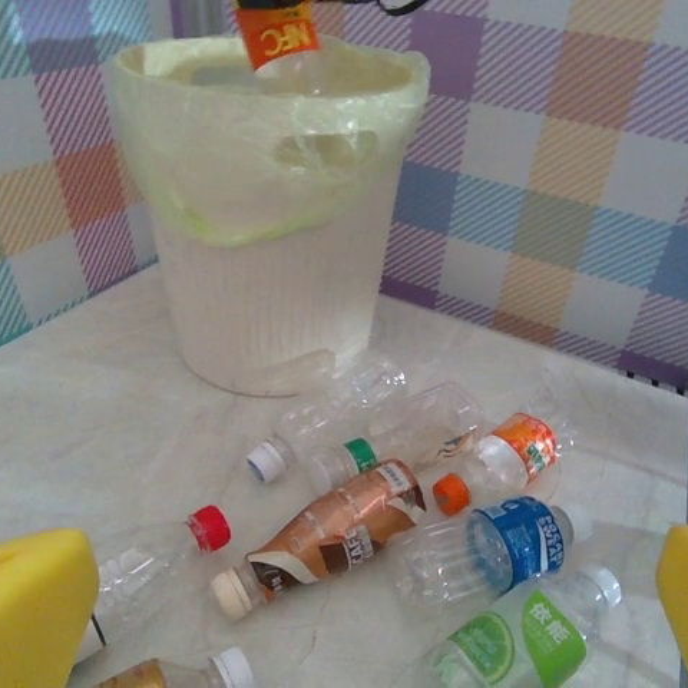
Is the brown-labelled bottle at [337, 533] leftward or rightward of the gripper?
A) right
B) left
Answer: B
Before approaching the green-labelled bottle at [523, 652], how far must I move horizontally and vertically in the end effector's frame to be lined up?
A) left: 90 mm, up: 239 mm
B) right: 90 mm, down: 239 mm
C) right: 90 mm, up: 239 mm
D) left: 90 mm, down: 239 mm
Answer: B
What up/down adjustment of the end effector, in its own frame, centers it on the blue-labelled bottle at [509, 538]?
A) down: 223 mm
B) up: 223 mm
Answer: A
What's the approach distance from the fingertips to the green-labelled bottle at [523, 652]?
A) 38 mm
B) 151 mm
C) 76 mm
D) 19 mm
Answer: B
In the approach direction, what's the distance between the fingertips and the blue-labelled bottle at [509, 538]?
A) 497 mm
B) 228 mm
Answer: B
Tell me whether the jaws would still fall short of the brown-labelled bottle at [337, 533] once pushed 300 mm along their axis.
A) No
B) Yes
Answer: A
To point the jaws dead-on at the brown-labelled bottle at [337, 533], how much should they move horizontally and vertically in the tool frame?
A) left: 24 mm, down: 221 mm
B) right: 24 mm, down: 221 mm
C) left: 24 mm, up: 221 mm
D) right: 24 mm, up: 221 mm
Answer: A
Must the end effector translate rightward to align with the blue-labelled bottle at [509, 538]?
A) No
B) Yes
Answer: B
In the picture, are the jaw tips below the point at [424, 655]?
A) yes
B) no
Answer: B
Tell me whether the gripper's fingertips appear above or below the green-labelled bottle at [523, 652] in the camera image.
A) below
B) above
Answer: B
